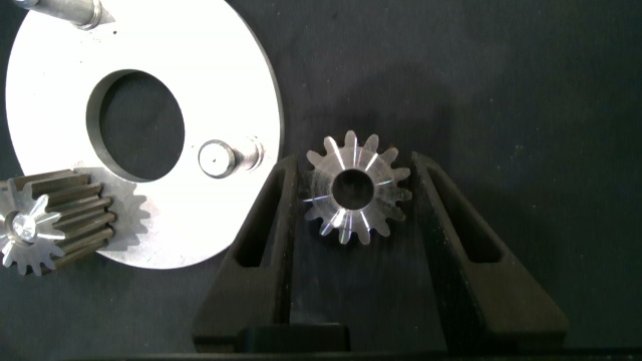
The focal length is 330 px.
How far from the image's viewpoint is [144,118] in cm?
15.3

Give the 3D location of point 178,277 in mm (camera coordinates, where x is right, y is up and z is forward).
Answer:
(-76, -50, 167)

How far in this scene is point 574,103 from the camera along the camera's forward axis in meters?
0.120

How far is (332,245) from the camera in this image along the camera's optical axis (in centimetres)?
14.8

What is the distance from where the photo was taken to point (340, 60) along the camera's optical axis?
0.132 metres

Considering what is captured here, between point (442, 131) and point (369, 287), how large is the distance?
0.076 metres

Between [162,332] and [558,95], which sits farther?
[162,332]

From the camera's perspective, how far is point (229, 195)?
0.475ft

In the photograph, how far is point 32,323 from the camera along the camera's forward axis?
0.192 metres

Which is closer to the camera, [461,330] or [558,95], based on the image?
[461,330]

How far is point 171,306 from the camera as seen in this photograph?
17.2 centimetres

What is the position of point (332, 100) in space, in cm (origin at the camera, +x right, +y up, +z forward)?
(0.3, 3.4, 13.6)

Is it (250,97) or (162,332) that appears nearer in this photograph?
(250,97)

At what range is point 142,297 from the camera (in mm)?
174

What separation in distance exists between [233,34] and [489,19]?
9.9cm

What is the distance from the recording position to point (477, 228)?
0.087 metres

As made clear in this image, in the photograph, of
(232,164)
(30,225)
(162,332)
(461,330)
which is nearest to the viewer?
(461,330)

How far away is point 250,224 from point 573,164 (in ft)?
0.402

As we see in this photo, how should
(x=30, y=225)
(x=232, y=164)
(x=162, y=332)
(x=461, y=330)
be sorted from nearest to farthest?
(x=461, y=330)
(x=232, y=164)
(x=30, y=225)
(x=162, y=332)

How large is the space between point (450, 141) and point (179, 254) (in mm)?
133

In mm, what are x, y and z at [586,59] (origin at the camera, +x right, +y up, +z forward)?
(95, 44, 117)

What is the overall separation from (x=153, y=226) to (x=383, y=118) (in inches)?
4.63

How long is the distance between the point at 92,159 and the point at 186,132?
52 millimetres
